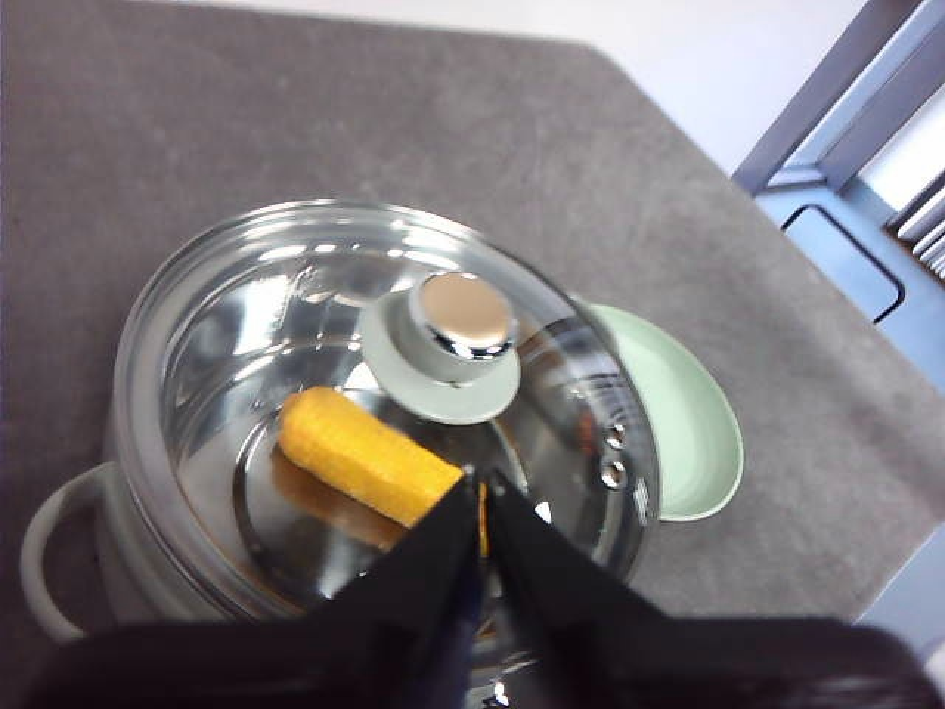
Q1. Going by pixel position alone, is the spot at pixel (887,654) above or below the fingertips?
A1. The spot at pixel (887,654) appears below the fingertips in the photo.

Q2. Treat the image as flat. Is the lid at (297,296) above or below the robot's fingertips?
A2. The lid at (297,296) appears above the robot's fingertips in the image.

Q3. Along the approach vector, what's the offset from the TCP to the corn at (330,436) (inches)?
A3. Roughly 7.1in ahead of the tips.

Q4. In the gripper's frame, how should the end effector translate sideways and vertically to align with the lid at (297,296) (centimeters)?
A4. It's 9.6cm left and 2.1cm down in the gripper's frame.

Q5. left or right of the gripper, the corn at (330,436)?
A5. left

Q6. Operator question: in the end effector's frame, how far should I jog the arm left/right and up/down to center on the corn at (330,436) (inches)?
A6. Move 3.0in left and 3.2in down.

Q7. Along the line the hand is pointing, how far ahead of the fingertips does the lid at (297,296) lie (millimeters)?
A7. Estimated 220mm.

